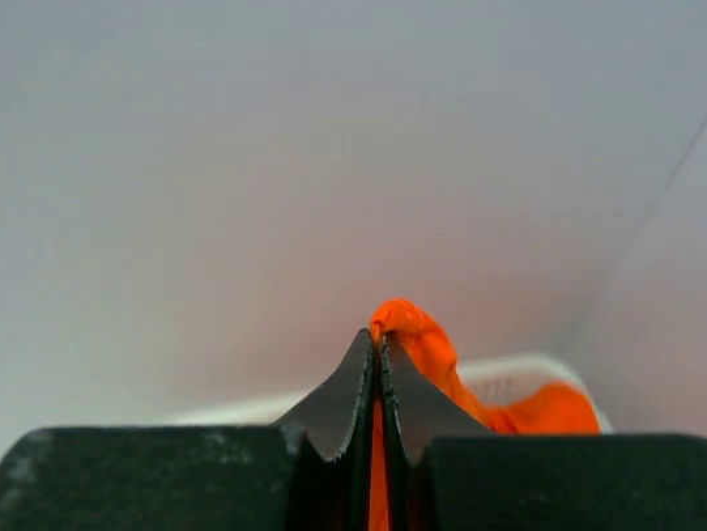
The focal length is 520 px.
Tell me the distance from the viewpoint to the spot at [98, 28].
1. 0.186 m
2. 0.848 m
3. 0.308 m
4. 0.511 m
1. 0.186 m
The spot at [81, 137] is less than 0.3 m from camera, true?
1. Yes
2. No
1. Yes
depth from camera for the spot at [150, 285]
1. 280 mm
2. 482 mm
1. 280 mm
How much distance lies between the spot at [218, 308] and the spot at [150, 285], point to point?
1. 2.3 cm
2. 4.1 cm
2. 4.1 cm
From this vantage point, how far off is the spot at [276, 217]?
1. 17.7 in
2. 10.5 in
2. 10.5 in
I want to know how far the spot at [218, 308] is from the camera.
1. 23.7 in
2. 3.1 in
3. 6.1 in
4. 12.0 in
4. 12.0 in
